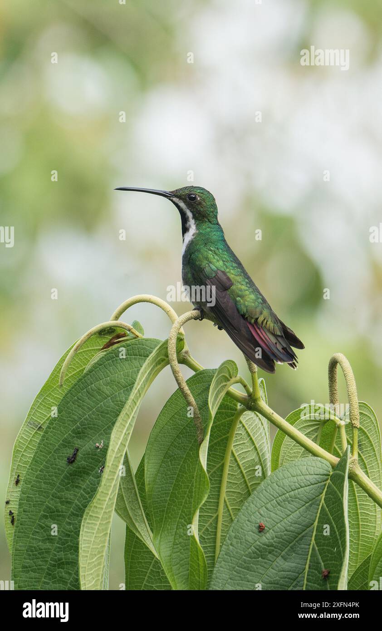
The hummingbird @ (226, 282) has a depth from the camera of 48.2 cm.
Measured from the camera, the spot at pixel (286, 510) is 35.4 cm away.
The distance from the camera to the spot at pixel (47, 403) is 39.6 cm.
